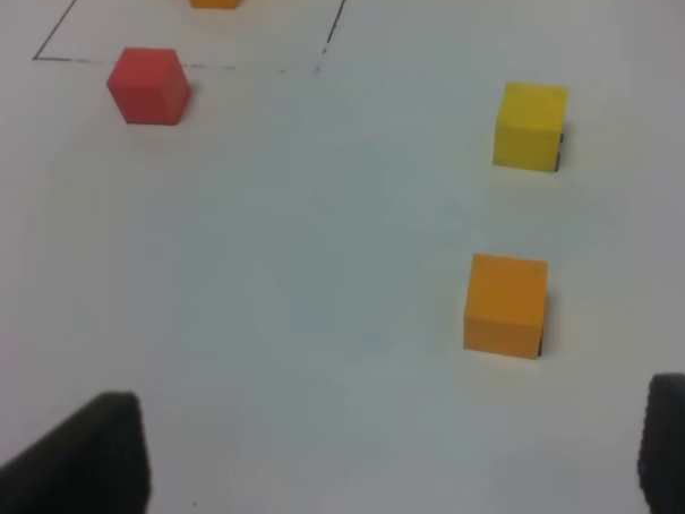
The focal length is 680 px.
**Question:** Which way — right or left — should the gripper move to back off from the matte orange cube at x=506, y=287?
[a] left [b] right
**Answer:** [a] left

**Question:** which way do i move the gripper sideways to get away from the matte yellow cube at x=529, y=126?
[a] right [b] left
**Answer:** [b] left

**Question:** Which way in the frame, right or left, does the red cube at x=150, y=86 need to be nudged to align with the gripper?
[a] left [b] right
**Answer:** [b] right

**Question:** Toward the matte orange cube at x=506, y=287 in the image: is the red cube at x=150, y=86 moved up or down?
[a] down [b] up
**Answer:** [a] down

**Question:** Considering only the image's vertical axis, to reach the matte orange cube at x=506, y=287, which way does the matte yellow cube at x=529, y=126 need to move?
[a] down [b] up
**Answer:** [a] down

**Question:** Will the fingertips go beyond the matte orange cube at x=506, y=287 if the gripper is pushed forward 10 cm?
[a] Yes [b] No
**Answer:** [b] No

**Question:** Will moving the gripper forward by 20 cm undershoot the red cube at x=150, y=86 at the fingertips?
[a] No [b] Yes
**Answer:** [b] Yes

